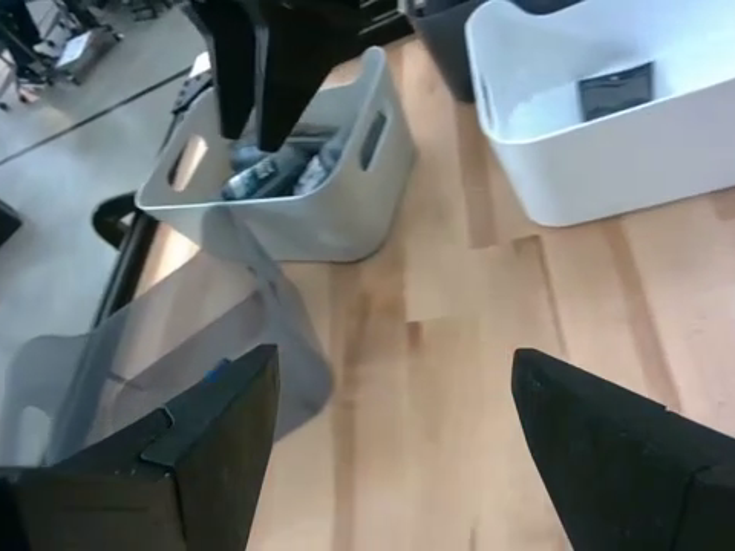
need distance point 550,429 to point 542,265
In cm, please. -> 21.7 cm.
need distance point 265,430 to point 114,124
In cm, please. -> 346.0 cm.
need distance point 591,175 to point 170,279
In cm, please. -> 28.1 cm.
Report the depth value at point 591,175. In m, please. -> 0.257 m.
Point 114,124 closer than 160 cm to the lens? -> No.
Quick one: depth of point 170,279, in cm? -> 35.5 cm.
